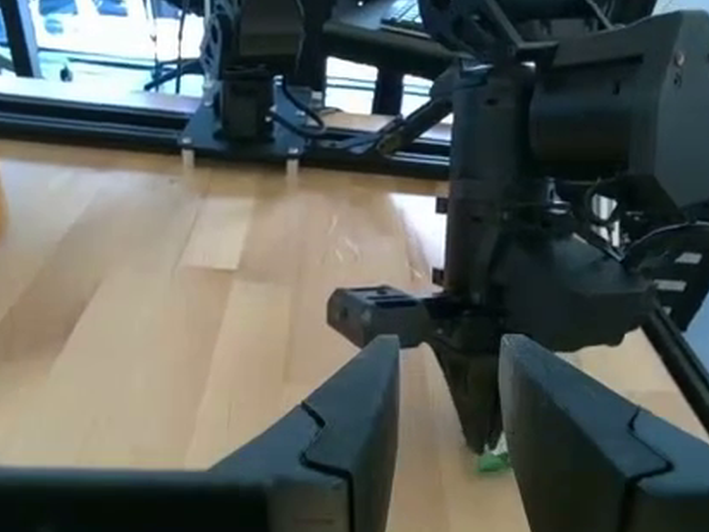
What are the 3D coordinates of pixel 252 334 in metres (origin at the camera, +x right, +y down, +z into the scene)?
(-0.070, 0.048, 0.391)

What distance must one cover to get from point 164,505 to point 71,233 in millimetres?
484

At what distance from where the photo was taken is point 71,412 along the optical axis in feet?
1.06

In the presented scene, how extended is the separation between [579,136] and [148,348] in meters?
0.29

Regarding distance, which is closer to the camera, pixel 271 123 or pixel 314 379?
pixel 314 379

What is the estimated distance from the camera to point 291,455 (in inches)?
2.44

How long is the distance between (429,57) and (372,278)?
50.7 cm

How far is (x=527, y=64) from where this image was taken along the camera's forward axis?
25.4 centimetres

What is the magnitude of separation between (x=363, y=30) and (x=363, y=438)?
34.50 inches

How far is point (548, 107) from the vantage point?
24.2cm

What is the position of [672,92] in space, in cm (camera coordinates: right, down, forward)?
(12.1, -6.6, 20.5)

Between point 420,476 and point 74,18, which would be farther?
point 74,18

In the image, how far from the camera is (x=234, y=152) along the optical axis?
0.58 meters

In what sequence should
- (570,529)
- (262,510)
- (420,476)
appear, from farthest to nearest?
(420,476) → (570,529) → (262,510)

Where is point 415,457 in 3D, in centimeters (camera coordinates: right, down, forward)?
(3.6, 11.1, 32.1)

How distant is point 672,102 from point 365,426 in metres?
0.20

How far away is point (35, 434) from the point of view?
310mm

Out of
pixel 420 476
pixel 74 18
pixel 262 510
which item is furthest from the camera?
pixel 74 18

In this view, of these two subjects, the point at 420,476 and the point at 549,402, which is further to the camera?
the point at 420,476

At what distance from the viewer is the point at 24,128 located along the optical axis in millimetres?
591

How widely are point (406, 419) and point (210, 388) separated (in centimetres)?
12.3

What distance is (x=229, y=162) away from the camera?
598mm

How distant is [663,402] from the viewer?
1.236 feet
